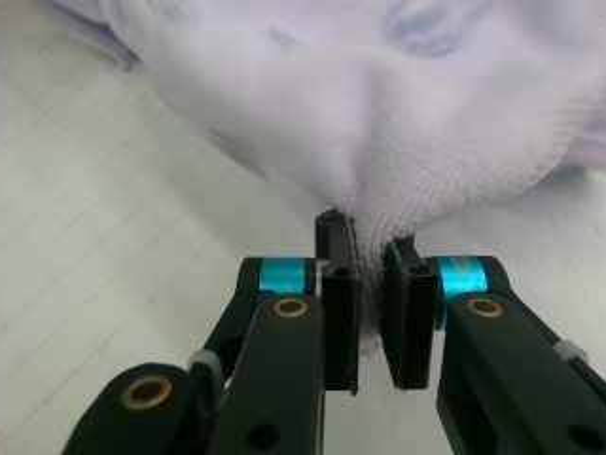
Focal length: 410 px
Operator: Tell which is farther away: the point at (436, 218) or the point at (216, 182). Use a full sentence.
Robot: Between the point at (436, 218) and the point at (216, 182), the object deeper in the scene is the point at (216, 182).
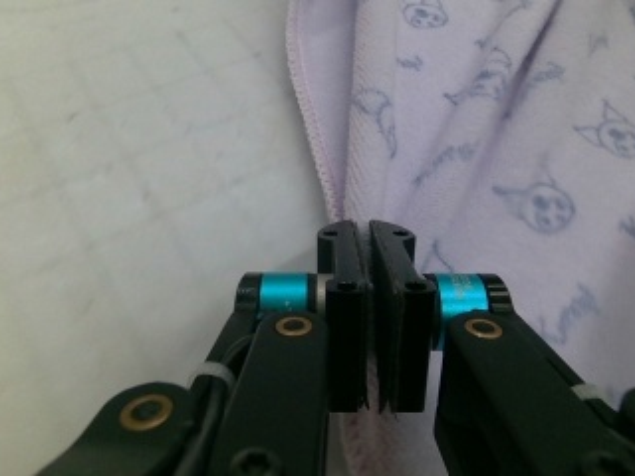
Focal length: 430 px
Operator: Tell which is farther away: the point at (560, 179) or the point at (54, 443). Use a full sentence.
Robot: Between the point at (560, 179) and the point at (54, 443), the object deeper in the scene is the point at (560, 179).
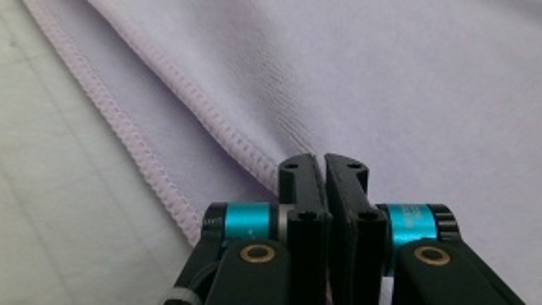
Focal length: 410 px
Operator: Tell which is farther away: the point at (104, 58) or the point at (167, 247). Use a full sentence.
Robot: Between the point at (104, 58) and the point at (167, 247), the object deeper in the scene is the point at (104, 58).
